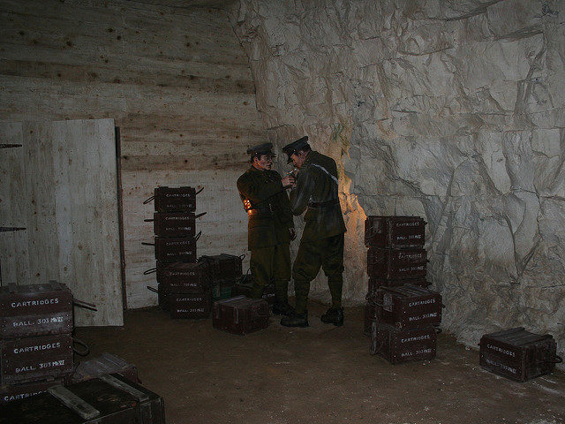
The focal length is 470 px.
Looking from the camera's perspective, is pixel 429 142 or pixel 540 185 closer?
pixel 540 185

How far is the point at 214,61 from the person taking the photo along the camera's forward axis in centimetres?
679

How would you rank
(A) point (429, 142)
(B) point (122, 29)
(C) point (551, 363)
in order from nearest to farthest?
(C) point (551, 363) → (A) point (429, 142) → (B) point (122, 29)

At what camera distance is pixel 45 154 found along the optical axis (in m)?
5.36

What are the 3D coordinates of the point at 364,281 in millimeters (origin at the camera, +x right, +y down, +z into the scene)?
(1073, 911, 6168)

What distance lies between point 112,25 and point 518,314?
580 centimetres

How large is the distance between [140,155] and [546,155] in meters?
4.77

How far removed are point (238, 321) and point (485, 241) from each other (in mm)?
2679

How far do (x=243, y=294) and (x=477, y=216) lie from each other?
9.85 feet

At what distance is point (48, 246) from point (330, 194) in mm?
3302

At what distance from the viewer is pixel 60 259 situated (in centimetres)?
544

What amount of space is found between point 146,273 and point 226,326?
69.1 inches

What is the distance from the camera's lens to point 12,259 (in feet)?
17.5

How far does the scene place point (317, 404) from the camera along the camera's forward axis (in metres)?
3.51

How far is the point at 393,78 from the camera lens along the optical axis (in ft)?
16.8

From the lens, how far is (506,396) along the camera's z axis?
3.55 meters

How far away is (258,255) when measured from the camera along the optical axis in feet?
19.0

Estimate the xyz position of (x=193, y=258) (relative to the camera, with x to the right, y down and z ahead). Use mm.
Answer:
(-1173, 613, 6207)

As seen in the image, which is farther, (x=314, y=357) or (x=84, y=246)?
(x=84, y=246)

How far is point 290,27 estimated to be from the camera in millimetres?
6191

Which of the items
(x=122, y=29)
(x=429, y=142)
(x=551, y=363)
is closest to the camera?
(x=551, y=363)

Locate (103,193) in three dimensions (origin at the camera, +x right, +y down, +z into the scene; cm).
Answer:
(-209, -22, 549)

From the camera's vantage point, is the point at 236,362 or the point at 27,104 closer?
the point at 236,362
